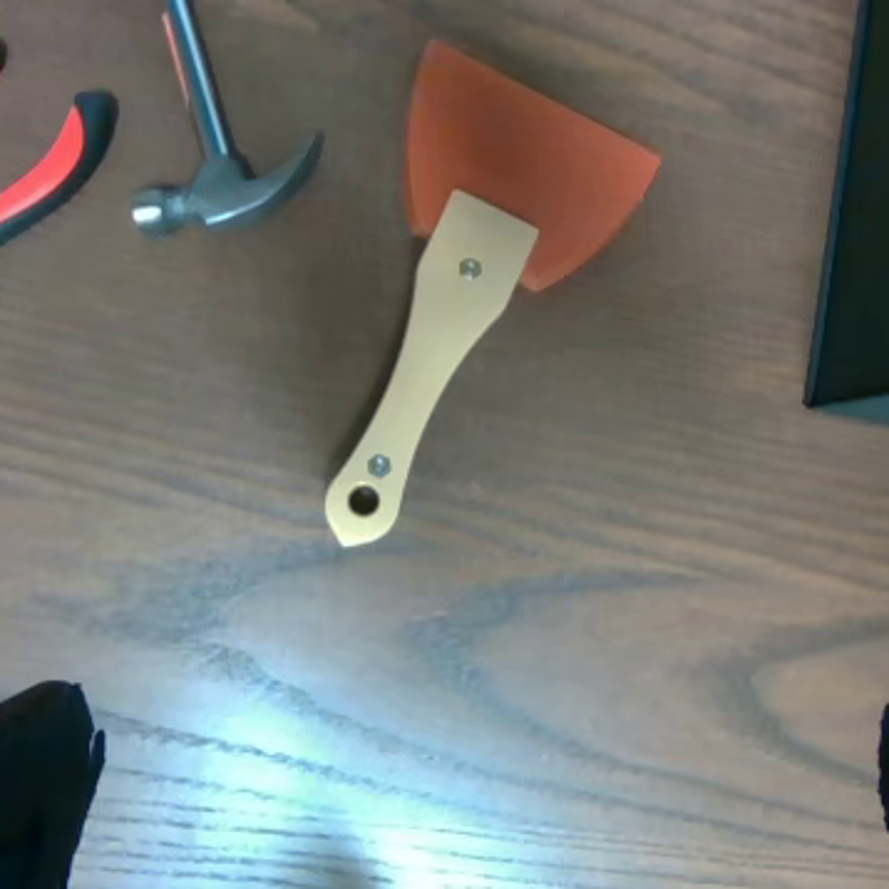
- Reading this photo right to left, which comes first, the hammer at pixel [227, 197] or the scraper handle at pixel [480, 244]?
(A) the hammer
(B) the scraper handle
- B
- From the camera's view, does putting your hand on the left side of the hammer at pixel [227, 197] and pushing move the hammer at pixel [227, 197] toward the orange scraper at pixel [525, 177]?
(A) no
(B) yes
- B
